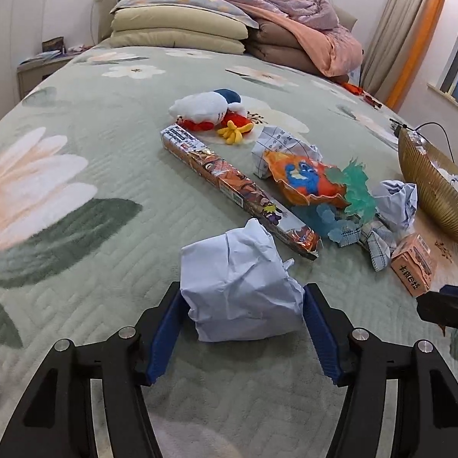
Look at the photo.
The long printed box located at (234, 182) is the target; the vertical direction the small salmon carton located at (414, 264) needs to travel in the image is up.
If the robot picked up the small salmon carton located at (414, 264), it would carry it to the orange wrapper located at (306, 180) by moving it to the left in the frame.
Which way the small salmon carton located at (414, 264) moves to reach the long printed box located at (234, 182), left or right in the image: left.
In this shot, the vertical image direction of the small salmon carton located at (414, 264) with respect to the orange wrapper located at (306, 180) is down.
